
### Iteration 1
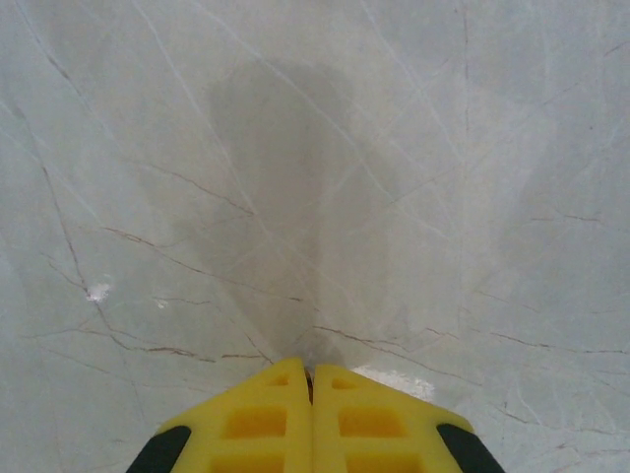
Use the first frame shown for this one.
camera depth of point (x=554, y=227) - 9.3 cm

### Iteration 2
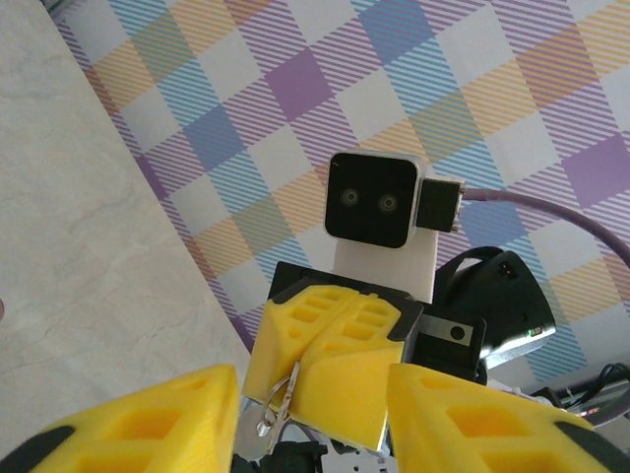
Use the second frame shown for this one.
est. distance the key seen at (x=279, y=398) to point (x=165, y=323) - 47.5 cm

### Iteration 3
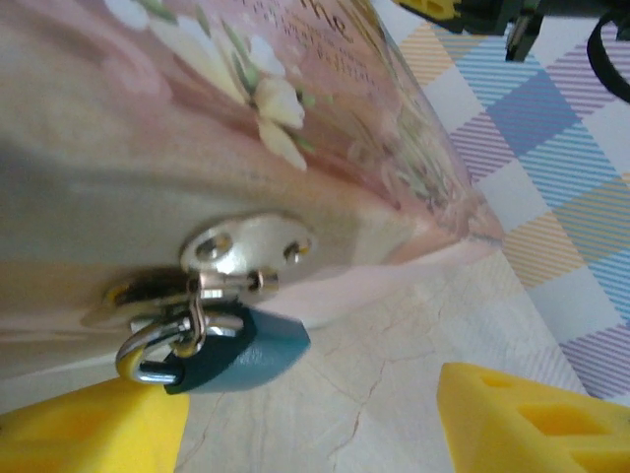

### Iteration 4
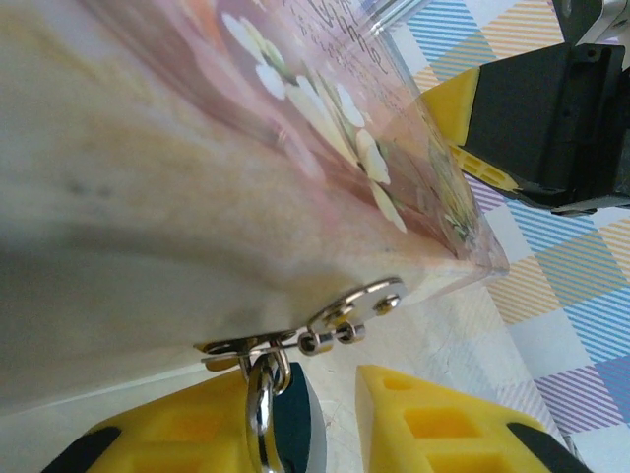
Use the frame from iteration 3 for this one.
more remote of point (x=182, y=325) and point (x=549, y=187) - Point (x=549, y=187)
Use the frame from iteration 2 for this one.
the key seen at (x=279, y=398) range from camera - 10.6 cm
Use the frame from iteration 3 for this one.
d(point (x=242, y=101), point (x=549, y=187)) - 60.5 cm
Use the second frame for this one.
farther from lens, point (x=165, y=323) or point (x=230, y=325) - Point (x=230, y=325)
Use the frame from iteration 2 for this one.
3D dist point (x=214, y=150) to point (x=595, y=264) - 67.1 cm
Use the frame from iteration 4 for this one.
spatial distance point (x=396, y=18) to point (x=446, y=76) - 13.7 cm
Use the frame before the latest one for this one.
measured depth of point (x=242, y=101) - 5.4 cm
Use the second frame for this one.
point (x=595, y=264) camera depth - 62.5 cm
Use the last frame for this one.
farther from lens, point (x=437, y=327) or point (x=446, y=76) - Point (x=446, y=76)
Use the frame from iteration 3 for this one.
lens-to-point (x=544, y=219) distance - 55.1 cm
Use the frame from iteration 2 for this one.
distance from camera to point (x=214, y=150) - 69.0 cm
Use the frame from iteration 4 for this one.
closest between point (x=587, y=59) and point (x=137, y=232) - Point (x=137, y=232)
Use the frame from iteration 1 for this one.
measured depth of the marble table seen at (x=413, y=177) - 8.7 cm
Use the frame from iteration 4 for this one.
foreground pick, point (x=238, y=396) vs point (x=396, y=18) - Point (x=238, y=396)
